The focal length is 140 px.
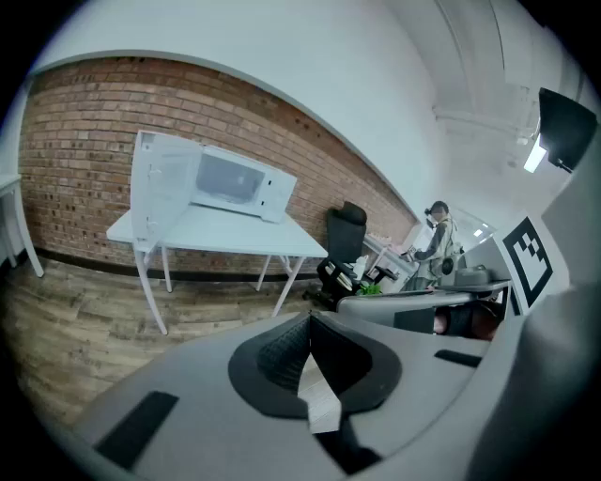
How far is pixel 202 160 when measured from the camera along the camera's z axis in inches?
18.80

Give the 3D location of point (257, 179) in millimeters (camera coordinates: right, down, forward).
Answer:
(-220, -283, 624)

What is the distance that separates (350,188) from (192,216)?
51.53 inches

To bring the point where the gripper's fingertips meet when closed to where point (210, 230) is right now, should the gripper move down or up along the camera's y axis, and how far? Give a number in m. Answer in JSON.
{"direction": "up", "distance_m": 0.085}

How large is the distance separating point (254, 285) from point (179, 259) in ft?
2.197

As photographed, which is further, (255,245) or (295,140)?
(295,140)

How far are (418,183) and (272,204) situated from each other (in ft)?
6.959

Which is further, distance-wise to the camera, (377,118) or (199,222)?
(377,118)

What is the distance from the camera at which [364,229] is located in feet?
4.655

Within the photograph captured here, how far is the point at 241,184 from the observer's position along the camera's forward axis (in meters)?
0.607

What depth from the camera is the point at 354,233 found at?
135.5 cm

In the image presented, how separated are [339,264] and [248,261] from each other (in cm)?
75.8

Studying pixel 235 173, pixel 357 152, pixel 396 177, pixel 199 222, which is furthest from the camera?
pixel 396 177

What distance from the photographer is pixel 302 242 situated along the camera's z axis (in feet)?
2.253

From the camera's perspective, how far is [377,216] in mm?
1762

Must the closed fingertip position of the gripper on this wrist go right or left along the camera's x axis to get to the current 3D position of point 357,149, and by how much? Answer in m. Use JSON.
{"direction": "right", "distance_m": 0.420}

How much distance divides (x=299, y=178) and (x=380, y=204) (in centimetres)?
120.6

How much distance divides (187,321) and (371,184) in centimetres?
202.4

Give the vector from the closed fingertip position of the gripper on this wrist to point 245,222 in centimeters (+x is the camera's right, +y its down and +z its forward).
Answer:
(-27.8, -13.3, 51.2)

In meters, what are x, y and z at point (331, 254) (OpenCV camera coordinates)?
(0.234, 0.128, 1.229)

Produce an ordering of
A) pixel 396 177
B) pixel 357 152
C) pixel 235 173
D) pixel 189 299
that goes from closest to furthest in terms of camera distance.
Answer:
pixel 235 173, pixel 189 299, pixel 357 152, pixel 396 177

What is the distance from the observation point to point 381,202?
166.7cm

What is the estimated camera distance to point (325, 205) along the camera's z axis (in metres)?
1.281

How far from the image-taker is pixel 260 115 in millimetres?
698

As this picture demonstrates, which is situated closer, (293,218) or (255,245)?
(255,245)

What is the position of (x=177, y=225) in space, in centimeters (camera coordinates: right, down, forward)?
(-41.1, -4.4, 37.1)

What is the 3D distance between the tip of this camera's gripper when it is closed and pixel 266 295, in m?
1.228
